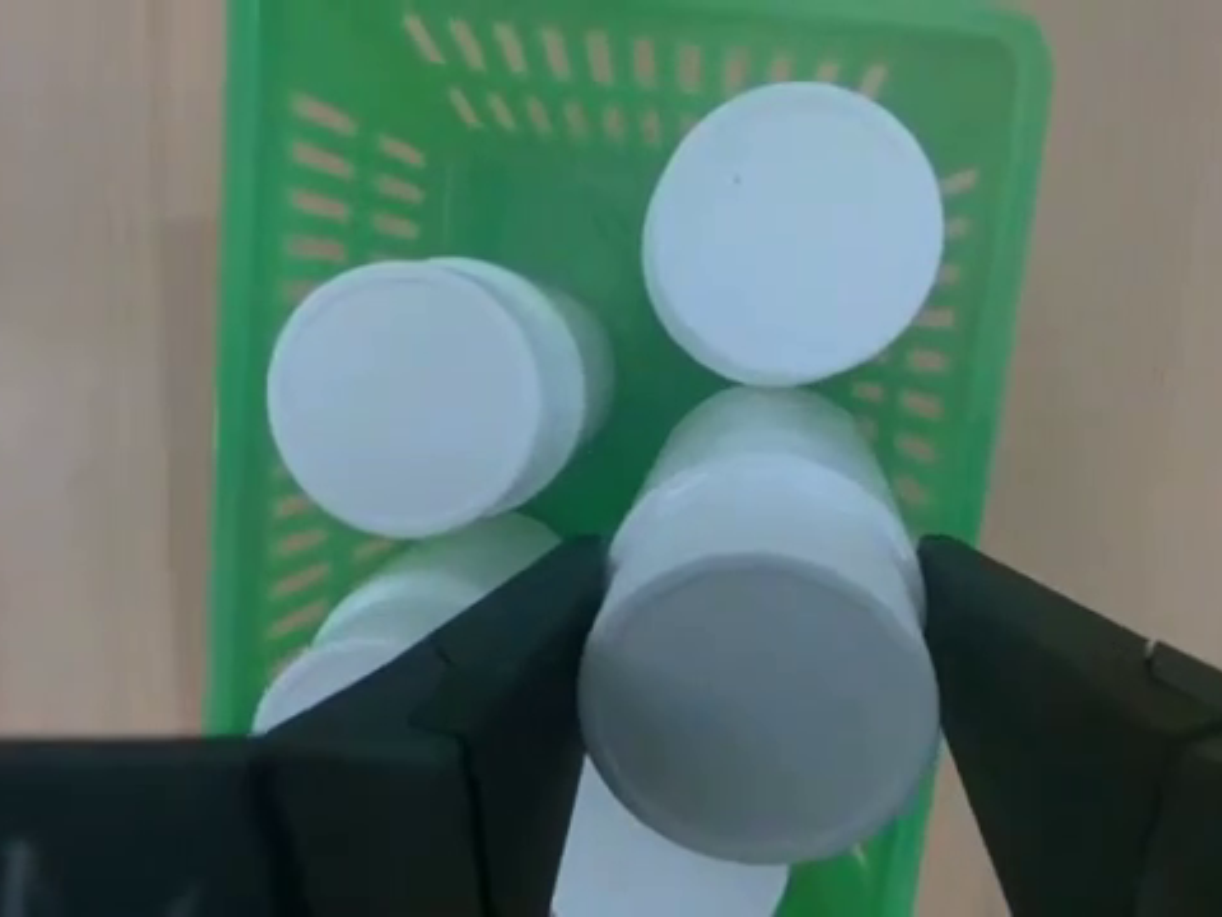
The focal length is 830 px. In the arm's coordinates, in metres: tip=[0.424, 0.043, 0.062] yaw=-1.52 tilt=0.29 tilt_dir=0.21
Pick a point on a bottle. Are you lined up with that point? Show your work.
Bottle: at (757, 668)
Where the gripper would land: (753, 596)
Gap right in the picture ≈ -0.001 m
Gap up in the picture ≈ 0.000 m
Picture right, in the arm's axes = (cos(yaw), sin(yaw)) = (cos(-1.52), sin(-1.52)) = (0.051, -0.999)
Picture up, in the arm's axes = (-sin(yaw), cos(yaw)) = (0.999, 0.051)
Move = gap right * picture right + gap up * picture up = -0.001 * (0.051, -0.999) + 0.000 * (0.999, 0.051) = (0.000, 0.001) m
Goal = tip + move = (0.424, 0.043) + (0.000, 0.001) = (0.424, 0.044) m
Length of the move = sqrt(0.000^2 + 0.001^2) = 0.001 m
Lined up (within 0.02 m)? 0.001 < 0.02, so yes
